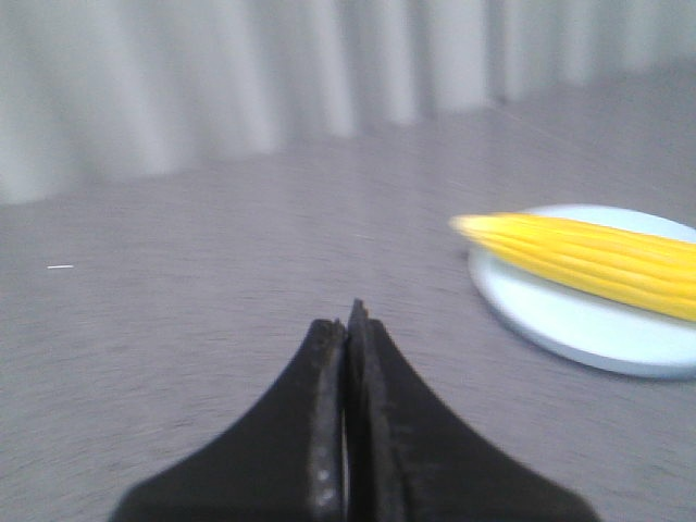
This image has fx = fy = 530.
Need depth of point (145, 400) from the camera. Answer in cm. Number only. 35.0
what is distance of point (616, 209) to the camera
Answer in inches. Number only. 19.4
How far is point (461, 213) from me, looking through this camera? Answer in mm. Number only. 516
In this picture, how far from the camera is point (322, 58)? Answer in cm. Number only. 67.1
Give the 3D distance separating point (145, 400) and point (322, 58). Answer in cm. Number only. 47.2
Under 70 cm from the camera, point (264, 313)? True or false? True.
